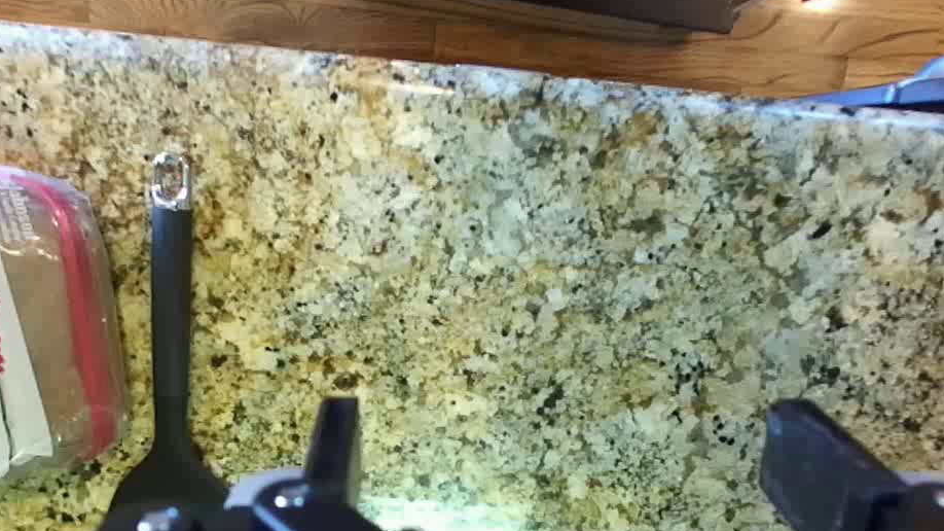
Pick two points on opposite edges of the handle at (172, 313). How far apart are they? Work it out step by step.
True size ≈ 16.7 cm
Endpoints: (169, 153), (175, 435)
Size in pixels = sqrt((175 - 169)^2 + (435 - 153)^2) = 282 px
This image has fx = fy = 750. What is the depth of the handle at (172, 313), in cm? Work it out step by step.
Depth = focal length * true size / size in pixels = 750 * 16.7 / 282 = 44.4 cm
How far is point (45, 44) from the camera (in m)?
0.412
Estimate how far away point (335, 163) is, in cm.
42.6
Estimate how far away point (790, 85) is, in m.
1.377
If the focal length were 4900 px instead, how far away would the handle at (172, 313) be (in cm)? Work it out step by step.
Depth = focal length * true size / size in pixels = 4900 * 16.7 / 282 = 290.2 cm
